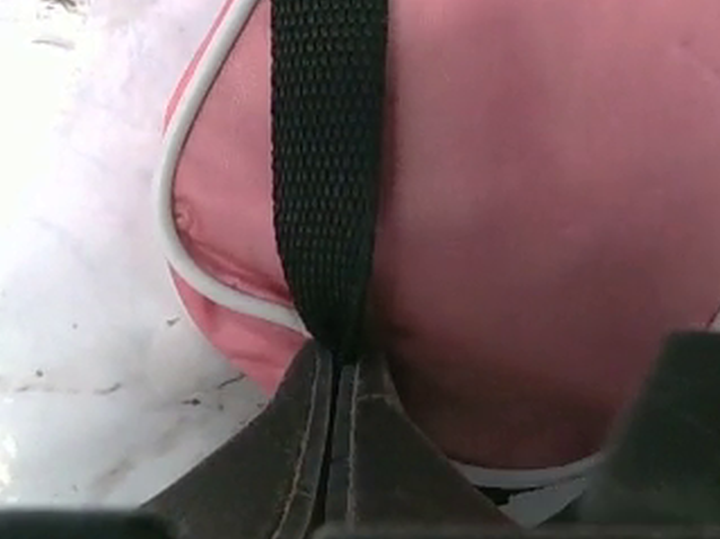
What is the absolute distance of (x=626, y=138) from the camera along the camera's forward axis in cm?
14.4

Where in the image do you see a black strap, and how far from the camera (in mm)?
[330, 39], 140 mm

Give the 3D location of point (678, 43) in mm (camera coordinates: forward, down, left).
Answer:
(143, -37, -52)

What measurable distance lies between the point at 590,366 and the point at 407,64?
59mm

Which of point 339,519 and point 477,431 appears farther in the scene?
point 477,431

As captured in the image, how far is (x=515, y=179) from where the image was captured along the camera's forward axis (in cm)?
14.3

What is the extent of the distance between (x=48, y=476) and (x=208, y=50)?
8.3cm

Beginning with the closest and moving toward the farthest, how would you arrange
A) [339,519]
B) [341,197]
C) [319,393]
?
1. [339,519]
2. [319,393]
3. [341,197]

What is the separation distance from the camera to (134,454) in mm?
166

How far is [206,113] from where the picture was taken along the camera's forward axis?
146mm

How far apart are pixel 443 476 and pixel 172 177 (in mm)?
77

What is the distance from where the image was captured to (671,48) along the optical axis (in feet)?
0.467

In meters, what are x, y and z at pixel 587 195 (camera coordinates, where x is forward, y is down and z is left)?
(0.145, -0.012, -0.038)

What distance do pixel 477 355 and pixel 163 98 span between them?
2.79 inches

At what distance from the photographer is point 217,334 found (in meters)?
0.155

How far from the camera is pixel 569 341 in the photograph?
149 millimetres

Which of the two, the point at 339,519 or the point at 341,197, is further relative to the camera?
the point at 341,197

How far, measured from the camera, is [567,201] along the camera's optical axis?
5.69 inches
